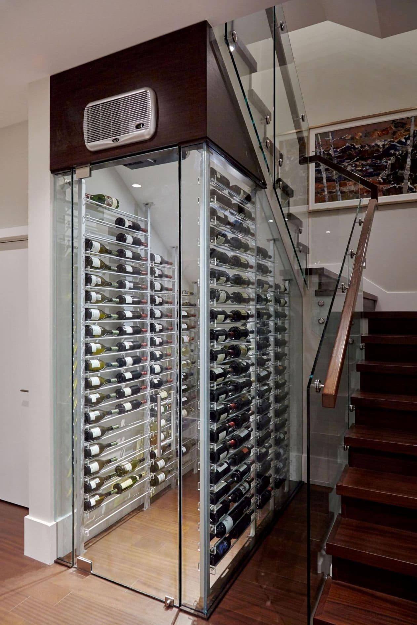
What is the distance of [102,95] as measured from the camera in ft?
7.51

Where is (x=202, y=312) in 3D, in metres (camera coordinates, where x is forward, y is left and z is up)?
(2.10, 0.03, 0.00)

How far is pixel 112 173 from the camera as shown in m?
2.33

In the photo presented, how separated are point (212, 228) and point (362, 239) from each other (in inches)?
44.5

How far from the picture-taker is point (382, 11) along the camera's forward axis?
2.65 m

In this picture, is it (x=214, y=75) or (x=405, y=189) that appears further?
(x=405, y=189)

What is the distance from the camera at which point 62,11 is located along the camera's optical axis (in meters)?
1.93

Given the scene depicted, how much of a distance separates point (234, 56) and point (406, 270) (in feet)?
8.52

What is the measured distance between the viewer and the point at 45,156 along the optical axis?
2549 millimetres

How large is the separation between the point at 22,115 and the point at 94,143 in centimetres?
113

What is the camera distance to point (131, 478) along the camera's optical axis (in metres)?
2.31

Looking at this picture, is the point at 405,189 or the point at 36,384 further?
the point at 405,189

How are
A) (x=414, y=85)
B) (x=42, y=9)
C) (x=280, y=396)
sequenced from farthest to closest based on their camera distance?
1. (x=414, y=85)
2. (x=280, y=396)
3. (x=42, y=9)

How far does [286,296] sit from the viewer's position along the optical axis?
10.6 feet

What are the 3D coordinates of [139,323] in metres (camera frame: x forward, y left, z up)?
(2.29, 0.38, -0.06)

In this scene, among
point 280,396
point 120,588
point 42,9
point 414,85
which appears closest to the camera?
point 42,9

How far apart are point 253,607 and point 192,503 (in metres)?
0.60

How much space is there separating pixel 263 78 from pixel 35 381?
2295mm

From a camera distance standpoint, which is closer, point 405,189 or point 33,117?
point 33,117

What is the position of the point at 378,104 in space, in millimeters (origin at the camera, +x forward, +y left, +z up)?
(3998, -1619, 1982)

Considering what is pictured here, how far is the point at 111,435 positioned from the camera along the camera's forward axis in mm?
2381

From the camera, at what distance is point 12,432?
130 inches

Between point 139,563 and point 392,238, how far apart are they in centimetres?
342
